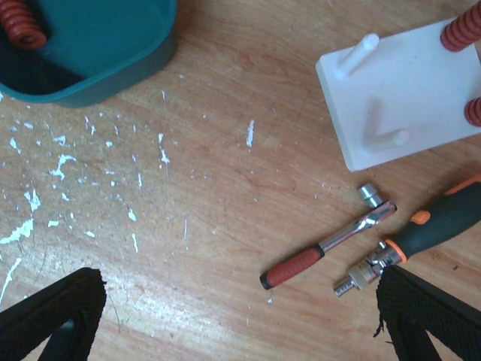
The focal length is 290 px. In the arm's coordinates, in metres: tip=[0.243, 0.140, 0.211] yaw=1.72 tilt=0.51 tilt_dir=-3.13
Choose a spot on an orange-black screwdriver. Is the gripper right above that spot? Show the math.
Orange-black screwdriver: at (455, 212)
Going straight down, the gripper lands at: (228, 219)
Gap right in the image ≈ 0.212 m
Gap up in the image ≈ 0.007 m
Image right, in the arm's axes = (cos(yaw), sin(yaw)) = (cos(1.72), sin(1.72)) = (-0.149, 0.989)
Image up, in the arm's axes = (-sin(yaw), cos(yaw)) = (-0.989, -0.149)
Move = gap right × image right + gap up × image up = 0.212 × (-0.149, 0.989) + 0.007 × (-0.989, -0.149) = (-0.039, 0.209) m
New position = tip + move = (0.243, 0.140) + (-0.039, 0.209) = (0.204, 0.349) m
Length of the move = √((-0.039)² + 0.209²) = 0.213 m
Lined up (within 0.02 m)? 0.213 ≥ 0.02, so no
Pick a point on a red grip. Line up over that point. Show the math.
Red grip: at (291, 267)
Going straight down, the gripper lands at: (228, 219)
Gap right in the image ≈ 0.059 m
Gap up in the image ≈ -0.044 m
Image right, in the arm's axes = (cos(yaw), sin(yaw)) = (cos(1.72), sin(1.72)) = (-0.149, 0.989)
Image up, in the arm's axes = (-sin(yaw), cos(yaw)) = (-0.989, -0.149)
Move = gap right × image right + gap up × image up = 0.059 × (-0.149, 0.989) + (-0.044) × (-0.989, -0.149) = (0.035, 0.065) m
New position = tip + move = (0.243, 0.140) + (0.035, 0.065) = (0.278, 0.205) m
Length of the move = √(0.035² + 0.065²) = 0.074 m
Lined up before the move (within 0.02 m)? 0.074 ≥ 0.02, so no
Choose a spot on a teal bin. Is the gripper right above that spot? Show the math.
Teal bin: at (107, 44)
Going straight down, the gripper lands at: (228, 219)
Gap right in the image ≈ -0.120 m
Gap up in the image ≈ 0.175 m
Image right, in the arm's axes = (cos(yaw), sin(yaw)) = (cos(1.72), sin(1.72)) = (-0.149, 0.989)
Image up, in the arm's axes = (-sin(yaw), cos(yaw)) = (-0.989, -0.149)
Move = gap right × image right + gap up × image up = -0.120 × (-0.149, 0.989) + 0.175 × (-0.989, -0.149) = (-0.155, -0.145) m
New position = tip + move = (0.243, 0.140) + (-0.155, -0.145) = (0.088, -0.005) m
Length of the move = √((-0.155)² + (-0.145)²) = 0.212 m
Lined up (within 0.02 m)? 0.212 ≥ 0.02, so no
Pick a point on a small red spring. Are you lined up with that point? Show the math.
Small red spring: at (25, 35)
Going straight down, the gripper lands at: (228, 219)
Gap right in the image ≈ -0.188 m
Gap up in the image ≈ 0.173 m
Image right, in the arm's axes = (cos(yaw), sin(yaw)) = (cos(1.72), sin(1.72)) = (-0.149, 0.989)
Image up, in the arm's axes = (-sin(yaw), cos(yaw)) = (-0.989, -0.149)
Move = gap right × image right + gap up × image up = -0.188 × (-0.149, 0.989) + 0.173 × (-0.989, -0.149) = (-0.143, -0.212) m
New position = tip + move = (0.243, 0.140) + (-0.143, -0.212) = (0.100, -0.072) m
Length of the move = √((-0.143)² + (-0.212)²) = 0.256 m
Lined up (within 0.02 m)? 0.256 ≥ 0.02, so no
